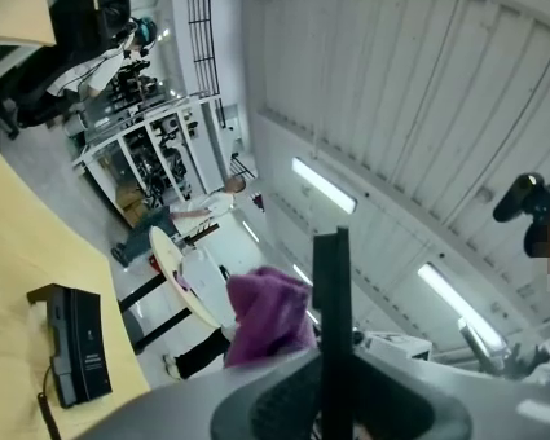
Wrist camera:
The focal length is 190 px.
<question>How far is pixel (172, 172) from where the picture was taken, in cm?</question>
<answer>About 299.1cm from the camera.</answer>
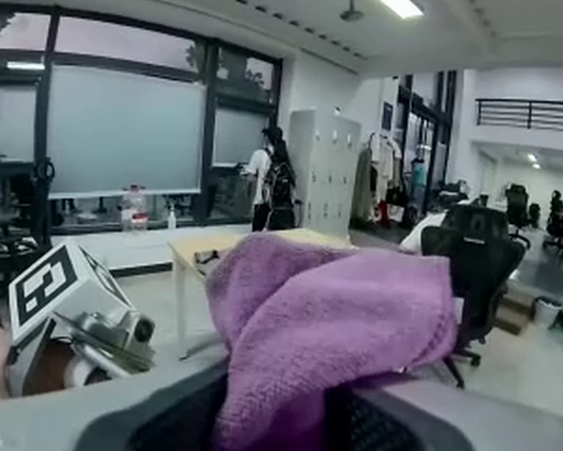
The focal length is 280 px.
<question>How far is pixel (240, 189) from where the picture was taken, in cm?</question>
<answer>About 352.1cm from the camera.</answer>
